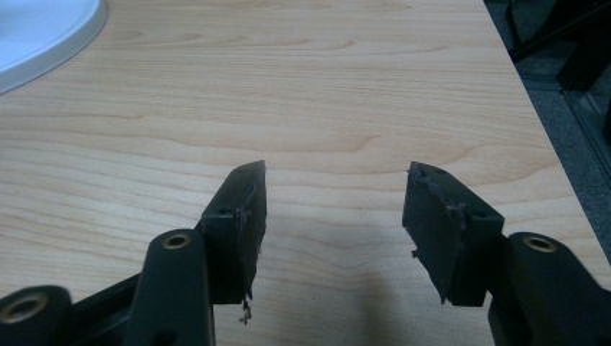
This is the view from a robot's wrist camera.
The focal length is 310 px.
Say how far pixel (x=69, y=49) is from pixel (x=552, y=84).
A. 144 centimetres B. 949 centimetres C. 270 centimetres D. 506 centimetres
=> A. 144 centimetres
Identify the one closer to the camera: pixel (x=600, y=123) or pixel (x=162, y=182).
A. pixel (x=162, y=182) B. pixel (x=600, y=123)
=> A. pixel (x=162, y=182)
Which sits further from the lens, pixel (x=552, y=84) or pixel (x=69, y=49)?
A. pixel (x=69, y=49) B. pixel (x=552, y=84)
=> B. pixel (x=552, y=84)
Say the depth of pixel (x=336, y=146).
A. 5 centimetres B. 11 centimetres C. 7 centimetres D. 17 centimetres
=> D. 17 centimetres
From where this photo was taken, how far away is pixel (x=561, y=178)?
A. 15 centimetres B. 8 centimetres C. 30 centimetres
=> A. 15 centimetres
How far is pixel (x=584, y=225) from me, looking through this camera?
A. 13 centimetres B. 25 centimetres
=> A. 13 centimetres
